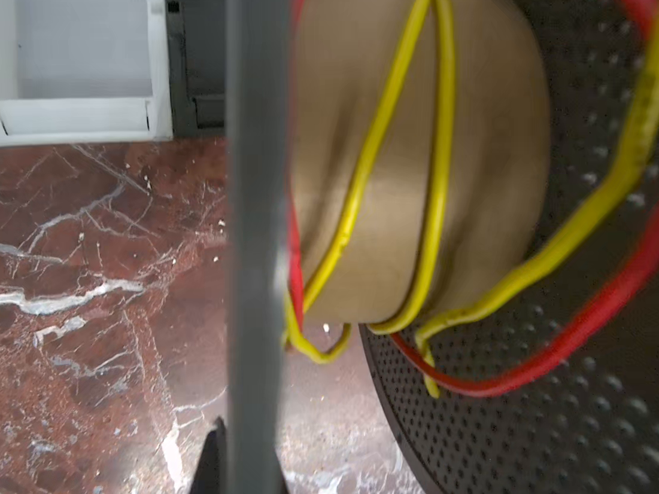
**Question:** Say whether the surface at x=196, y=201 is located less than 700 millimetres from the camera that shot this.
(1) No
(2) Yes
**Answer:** 2

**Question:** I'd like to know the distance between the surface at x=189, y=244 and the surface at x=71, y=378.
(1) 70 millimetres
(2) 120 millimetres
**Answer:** 2

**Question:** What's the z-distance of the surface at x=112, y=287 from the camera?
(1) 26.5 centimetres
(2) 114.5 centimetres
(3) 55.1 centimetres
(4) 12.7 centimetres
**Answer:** 1

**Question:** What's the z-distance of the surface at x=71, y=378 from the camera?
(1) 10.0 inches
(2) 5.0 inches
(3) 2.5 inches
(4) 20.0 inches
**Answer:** 1

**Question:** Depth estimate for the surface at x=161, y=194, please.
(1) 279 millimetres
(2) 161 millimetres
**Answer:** 1

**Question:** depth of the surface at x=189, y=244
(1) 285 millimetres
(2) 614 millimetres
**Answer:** 1

